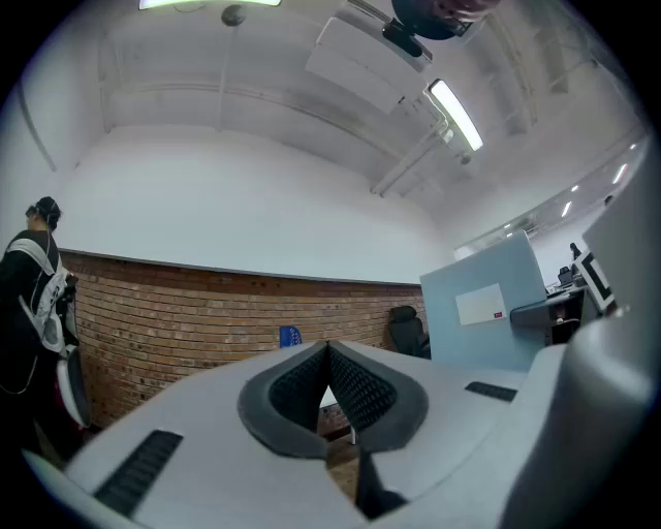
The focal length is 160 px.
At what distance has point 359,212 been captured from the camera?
1.740 metres

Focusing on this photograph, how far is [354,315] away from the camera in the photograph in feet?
4.638

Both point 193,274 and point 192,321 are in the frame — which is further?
point 193,274

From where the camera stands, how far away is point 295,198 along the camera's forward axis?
1.365 m

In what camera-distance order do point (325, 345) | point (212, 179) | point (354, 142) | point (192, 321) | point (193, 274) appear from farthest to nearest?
point (354, 142) → point (212, 179) → point (193, 274) → point (192, 321) → point (325, 345)

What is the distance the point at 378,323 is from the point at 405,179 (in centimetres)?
225.2

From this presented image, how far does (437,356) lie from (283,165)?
183.9 cm

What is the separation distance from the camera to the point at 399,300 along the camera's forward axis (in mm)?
1778

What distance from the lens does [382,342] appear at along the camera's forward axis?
145.8 cm

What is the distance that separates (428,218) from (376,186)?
1578 mm

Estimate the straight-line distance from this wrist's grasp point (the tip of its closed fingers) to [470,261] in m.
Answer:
0.226

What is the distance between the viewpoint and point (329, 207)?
5.036ft

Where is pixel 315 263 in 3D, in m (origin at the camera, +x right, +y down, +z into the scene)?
(-0.105, -0.008, 1.234)

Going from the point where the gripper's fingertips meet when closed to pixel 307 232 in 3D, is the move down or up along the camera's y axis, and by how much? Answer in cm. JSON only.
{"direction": "up", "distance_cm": 32.5}

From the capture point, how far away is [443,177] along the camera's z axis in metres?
2.169

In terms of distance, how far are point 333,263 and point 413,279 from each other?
3.869 feet

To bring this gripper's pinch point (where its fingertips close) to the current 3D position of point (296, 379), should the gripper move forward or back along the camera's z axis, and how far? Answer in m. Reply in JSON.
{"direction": "back", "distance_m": 0.038}

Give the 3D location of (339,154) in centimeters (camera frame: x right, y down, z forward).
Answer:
(13.9, -145.3, 179.4)

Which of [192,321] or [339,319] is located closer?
[192,321]

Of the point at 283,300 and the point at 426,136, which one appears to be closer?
the point at 283,300

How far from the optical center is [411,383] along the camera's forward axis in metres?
0.052

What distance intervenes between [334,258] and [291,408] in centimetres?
128.5

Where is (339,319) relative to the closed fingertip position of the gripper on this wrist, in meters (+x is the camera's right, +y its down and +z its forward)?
(0.085, 0.431, 1.217)

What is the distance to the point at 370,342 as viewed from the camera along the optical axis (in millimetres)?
1391

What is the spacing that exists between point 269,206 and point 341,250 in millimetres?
738

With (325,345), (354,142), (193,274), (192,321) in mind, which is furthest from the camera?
(354,142)

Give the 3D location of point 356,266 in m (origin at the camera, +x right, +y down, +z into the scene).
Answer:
(0.262, 0.010, 1.437)
